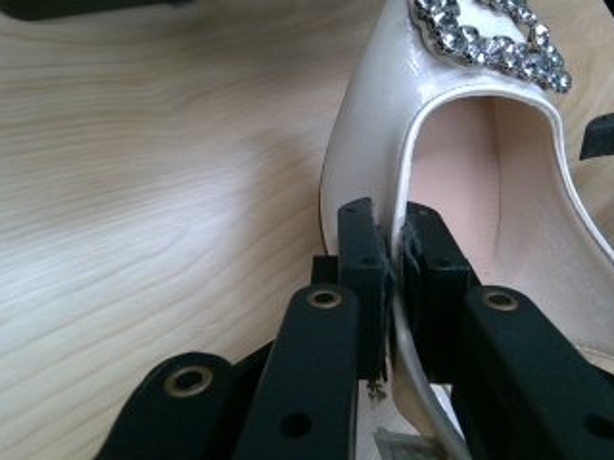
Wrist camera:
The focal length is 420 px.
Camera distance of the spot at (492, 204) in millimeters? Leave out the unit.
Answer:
147
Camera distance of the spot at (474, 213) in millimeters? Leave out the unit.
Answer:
147
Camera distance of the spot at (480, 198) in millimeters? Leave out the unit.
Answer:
147
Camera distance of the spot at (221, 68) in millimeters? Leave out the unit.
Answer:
191
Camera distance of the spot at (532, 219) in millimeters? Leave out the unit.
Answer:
139
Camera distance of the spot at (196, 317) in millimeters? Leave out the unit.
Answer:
154
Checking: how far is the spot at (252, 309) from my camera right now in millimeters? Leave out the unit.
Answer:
163
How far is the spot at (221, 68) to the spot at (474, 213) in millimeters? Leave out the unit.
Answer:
127
